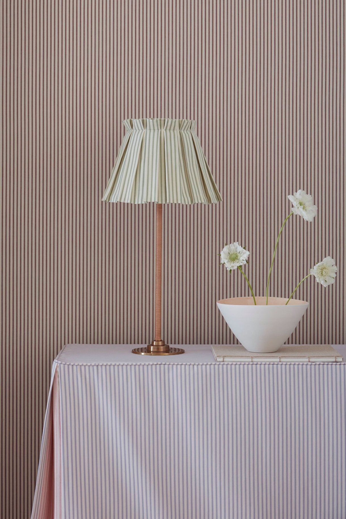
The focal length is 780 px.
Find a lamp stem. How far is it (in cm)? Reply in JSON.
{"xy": [158, 272], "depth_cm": 168.2}
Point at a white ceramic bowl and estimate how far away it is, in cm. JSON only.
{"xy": [262, 320], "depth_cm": 157.1}
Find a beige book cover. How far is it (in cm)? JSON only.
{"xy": [279, 354], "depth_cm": 158.4}
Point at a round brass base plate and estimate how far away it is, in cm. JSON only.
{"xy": [157, 353], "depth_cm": 163.7}
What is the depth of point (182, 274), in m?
1.859
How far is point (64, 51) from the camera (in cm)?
183.1
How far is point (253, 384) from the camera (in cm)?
154.6
